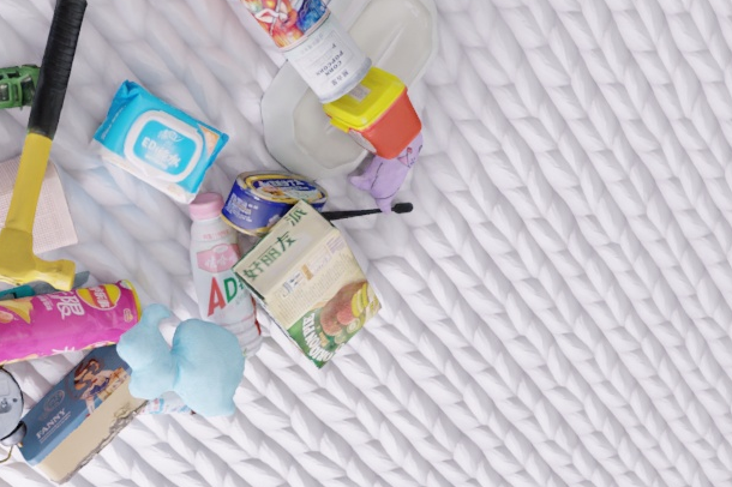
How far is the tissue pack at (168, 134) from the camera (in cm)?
118.6
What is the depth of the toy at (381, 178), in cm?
132.2
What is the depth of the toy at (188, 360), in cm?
122.8
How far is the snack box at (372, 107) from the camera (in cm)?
122.4
